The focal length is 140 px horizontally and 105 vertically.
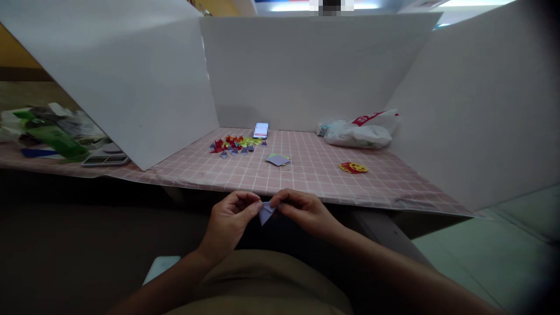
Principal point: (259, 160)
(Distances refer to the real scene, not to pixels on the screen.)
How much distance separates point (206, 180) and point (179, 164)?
159 mm

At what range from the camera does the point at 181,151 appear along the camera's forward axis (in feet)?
1.977

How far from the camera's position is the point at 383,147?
2.164ft

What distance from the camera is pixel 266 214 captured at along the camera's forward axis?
0.232 m

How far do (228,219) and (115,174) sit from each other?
0.477 m

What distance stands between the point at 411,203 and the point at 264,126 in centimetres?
71.0

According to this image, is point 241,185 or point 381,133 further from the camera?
point 381,133

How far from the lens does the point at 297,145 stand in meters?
0.674

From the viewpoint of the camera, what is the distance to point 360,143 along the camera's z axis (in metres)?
0.635

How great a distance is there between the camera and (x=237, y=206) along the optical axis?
9.64 inches

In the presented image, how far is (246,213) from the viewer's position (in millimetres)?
215

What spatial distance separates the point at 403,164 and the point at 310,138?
16.04 inches

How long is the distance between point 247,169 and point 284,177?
13.3 centimetres

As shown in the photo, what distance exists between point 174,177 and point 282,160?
0.381 meters

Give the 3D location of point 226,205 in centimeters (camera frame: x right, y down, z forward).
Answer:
(-5.2, 9.5, 21.8)

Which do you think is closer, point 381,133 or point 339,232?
point 339,232

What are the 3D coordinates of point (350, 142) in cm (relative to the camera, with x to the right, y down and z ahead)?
(42.8, -11.3, 63.8)

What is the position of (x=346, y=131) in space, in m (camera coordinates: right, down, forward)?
(0.407, -0.178, 0.630)

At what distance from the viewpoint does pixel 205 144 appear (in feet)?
2.155

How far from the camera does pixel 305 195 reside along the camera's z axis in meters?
0.220

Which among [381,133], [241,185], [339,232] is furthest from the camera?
[381,133]

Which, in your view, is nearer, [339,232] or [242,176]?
[339,232]

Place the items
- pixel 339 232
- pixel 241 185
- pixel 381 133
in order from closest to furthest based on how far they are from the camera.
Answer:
1. pixel 339 232
2. pixel 241 185
3. pixel 381 133
